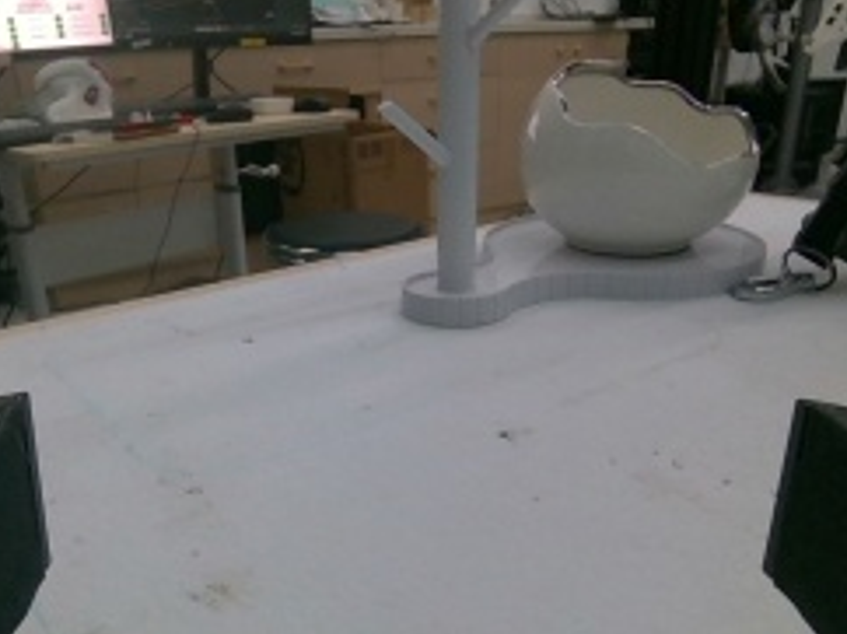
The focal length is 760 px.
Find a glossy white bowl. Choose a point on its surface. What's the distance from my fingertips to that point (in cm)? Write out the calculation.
Where the fingertips would meet: at (399, 427), depth: about 11.2 cm
Glossy white bowl: at (642, 159), depth: about 40.2 cm
Forward = object depth - fingertip depth = 40.2 - 11.2 = 29.0 cm
Right of the fingertips: about 15.7 cm
Down from the fingertips: about -12.5 cm
Straight-line distance = sqrt(forward^2 + right^2 + down^2) = sqrt(29.0^2 + 15.7^2 + (-12.5)^2) = 35.3 cm
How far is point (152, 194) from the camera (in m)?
1.989
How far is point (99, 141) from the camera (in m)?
1.362
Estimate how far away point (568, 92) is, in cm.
46.2
